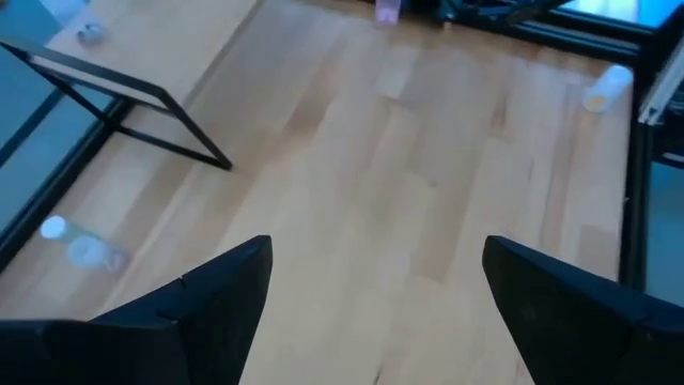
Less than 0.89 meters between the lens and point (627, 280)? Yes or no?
yes
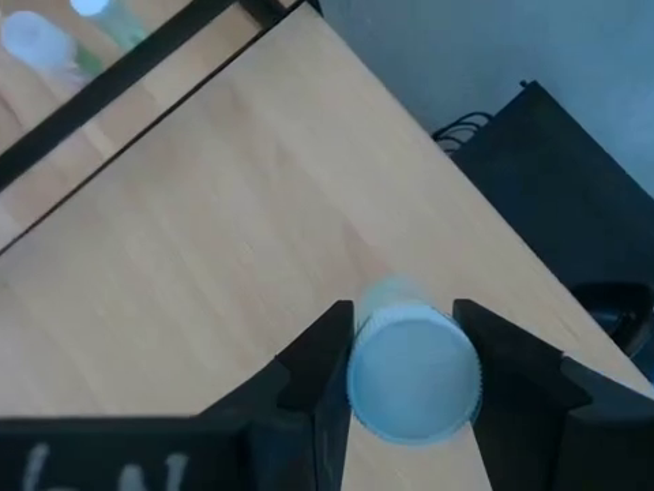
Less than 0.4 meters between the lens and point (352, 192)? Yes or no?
yes
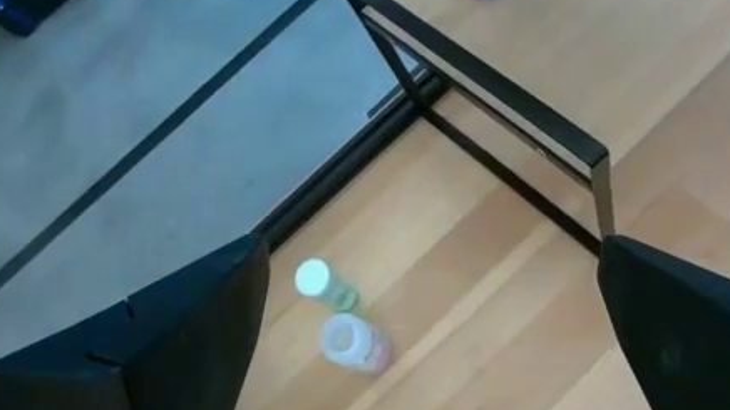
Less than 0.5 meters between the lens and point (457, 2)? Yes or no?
yes
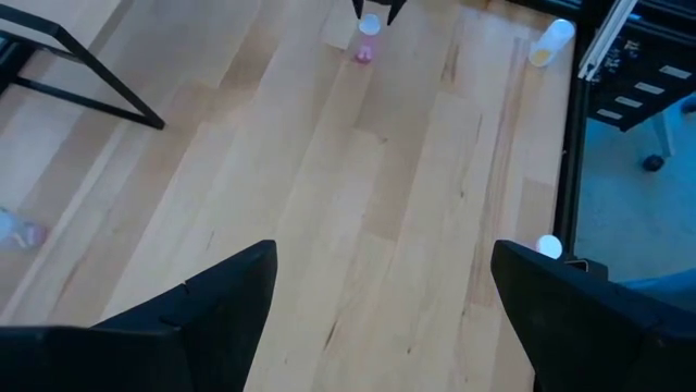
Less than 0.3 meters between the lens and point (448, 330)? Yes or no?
no
